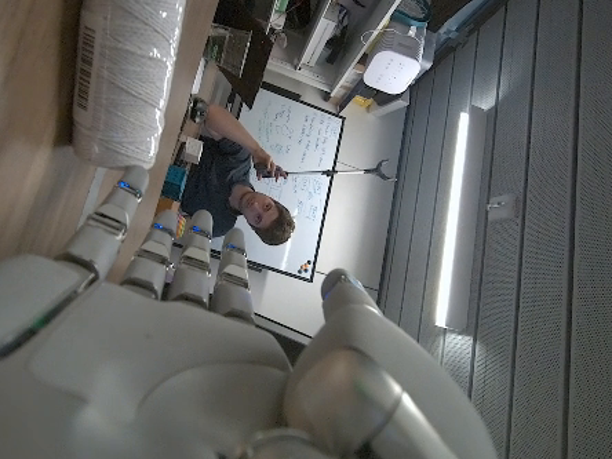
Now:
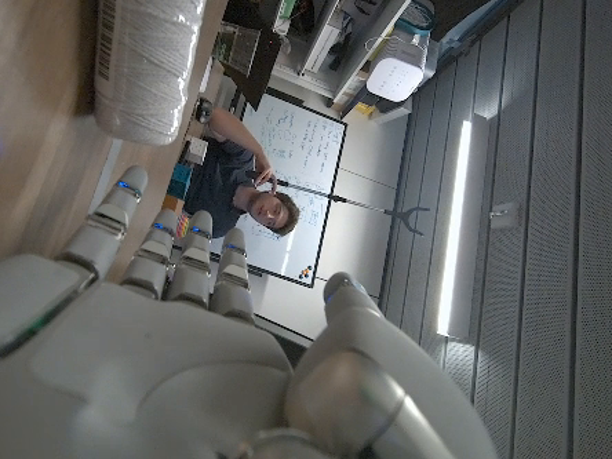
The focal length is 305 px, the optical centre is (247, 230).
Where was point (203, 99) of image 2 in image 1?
[197, 100]
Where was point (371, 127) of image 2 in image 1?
[369, 120]
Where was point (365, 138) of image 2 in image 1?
[363, 131]
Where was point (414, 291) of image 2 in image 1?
[412, 283]
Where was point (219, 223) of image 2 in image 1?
[219, 223]
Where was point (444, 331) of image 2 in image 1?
[442, 323]
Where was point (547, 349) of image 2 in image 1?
[543, 339]
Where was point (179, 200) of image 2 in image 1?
[175, 201]
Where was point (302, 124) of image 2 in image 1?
[299, 119]
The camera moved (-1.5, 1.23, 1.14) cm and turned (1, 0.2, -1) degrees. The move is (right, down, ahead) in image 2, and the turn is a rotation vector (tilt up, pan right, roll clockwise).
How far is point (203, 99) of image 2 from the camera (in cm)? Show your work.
Same point in image 1: (197, 100)
Lens distortion: small, but non-square pixels can throw off triangulation
Depth by eye ~ 90.2 cm
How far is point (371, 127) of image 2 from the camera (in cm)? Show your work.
Same point in image 1: (369, 120)
Lens distortion: small, but non-square pixels can throw off triangulation
Depth by eye ~ 254.3 cm
